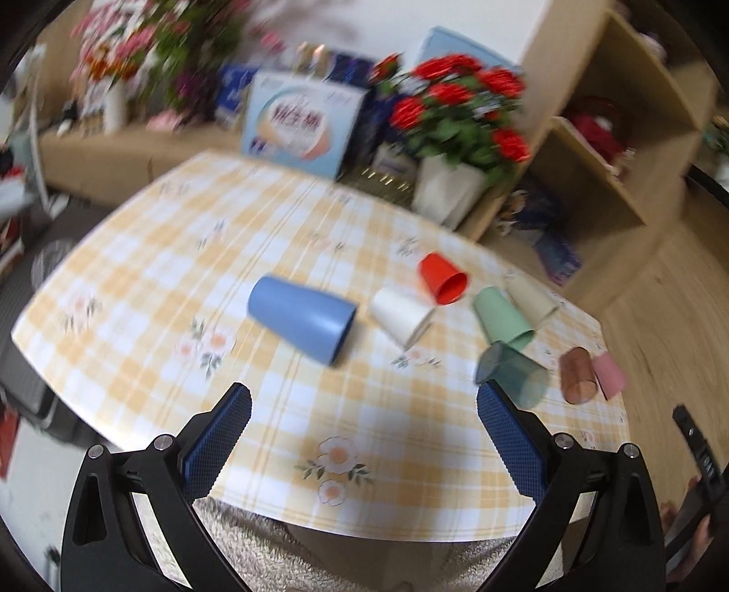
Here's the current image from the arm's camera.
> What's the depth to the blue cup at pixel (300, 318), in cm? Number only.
26.2
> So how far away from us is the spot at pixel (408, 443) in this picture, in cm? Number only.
27.2
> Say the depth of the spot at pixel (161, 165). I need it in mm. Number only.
549
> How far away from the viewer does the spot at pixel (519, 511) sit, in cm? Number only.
24.0
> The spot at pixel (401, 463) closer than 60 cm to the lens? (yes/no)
yes
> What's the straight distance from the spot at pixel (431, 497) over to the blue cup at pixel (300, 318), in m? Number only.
0.231
